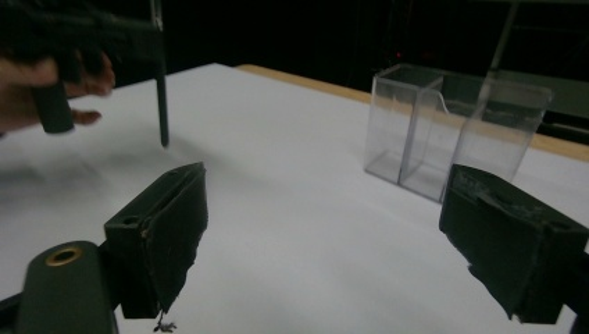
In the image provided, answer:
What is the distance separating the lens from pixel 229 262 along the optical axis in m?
0.23

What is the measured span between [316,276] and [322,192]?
0.10m

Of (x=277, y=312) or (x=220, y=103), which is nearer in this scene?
(x=277, y=312)

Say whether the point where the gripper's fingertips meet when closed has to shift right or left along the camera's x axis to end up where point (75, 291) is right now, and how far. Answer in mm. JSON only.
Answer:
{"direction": "left", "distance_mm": 47}

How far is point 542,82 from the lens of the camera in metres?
1.37

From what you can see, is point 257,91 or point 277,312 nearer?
point 277,312

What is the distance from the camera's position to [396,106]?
267 millimetres

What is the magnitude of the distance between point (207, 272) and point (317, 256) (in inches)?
3.23

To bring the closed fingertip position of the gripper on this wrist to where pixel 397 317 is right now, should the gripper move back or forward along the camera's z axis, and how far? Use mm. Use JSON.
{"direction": "forward", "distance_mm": 76}

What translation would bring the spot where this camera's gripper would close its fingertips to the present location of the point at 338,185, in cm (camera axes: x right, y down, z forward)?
(3.6, 1.3, 19.3)

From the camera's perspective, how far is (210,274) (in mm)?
219

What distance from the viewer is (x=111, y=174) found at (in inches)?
12.93

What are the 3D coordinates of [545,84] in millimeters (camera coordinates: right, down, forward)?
(1142, -375, 1362)

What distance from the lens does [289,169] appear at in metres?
0.33

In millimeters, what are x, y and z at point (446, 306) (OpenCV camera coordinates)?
(99, 90, 194)

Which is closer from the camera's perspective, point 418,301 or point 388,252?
point 418,301

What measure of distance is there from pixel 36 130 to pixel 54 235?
25.8cm

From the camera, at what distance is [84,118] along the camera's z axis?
0.998 ft

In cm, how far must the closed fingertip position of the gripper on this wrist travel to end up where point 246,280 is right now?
13.3

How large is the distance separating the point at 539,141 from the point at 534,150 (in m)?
0.08

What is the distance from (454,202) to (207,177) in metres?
0.27

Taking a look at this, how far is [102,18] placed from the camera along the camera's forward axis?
228 mm

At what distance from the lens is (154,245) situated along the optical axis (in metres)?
0.07

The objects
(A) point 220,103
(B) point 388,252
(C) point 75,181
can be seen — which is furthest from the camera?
(A) point 220,103

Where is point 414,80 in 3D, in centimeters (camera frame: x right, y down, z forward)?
(12.0, -8.6, 30.0)

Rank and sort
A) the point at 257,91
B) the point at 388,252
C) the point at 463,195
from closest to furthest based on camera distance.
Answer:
the point at 463,195 < the point at 388,252 < the point at 257,91

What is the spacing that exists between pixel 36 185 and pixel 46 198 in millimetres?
32
